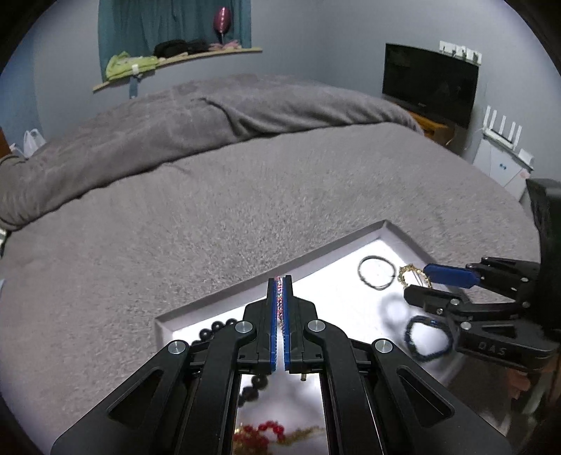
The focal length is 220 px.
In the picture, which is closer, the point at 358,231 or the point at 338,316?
the point at 338,316

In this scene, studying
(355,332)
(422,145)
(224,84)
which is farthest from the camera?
(224,84)

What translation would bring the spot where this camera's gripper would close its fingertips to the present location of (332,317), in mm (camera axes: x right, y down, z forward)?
(54, 53, 75)

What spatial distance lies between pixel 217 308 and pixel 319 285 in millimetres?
113

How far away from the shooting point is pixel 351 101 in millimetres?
602

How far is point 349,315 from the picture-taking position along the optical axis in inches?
8.04

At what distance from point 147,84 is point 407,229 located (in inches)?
83.48

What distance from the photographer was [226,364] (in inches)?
2.41

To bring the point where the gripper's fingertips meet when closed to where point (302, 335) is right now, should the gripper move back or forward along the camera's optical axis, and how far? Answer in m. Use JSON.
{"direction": "back", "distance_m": 0.053}

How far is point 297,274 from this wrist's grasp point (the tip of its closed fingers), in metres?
0.10

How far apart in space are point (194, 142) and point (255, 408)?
544 mm

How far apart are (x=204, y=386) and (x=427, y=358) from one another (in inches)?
8.59

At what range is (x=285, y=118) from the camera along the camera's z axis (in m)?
0.54

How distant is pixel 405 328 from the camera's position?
7.23 inches

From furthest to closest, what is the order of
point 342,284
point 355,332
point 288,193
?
point 288,193 → point 342,284 → point 355,332

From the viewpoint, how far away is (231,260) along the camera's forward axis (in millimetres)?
263

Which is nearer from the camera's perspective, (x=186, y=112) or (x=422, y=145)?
(x=186, y=112)

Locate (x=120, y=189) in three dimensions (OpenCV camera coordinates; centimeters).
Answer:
(-37.3, -9.7, 39.5)

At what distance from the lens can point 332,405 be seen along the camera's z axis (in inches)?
1.95

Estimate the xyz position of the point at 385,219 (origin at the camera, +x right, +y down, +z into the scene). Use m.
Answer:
(0.133, -0.015, 0.253)

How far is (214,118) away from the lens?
0.48 m

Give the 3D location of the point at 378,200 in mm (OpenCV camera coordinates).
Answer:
(167, -53, 339)

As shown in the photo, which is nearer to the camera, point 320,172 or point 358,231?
point 358,231

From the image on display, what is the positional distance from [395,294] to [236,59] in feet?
7.29

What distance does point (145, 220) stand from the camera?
0.32 meters

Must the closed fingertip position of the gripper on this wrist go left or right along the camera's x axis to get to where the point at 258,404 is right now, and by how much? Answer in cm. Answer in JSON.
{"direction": "left", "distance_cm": 2.0}

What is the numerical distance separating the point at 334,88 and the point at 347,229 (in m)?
0.65
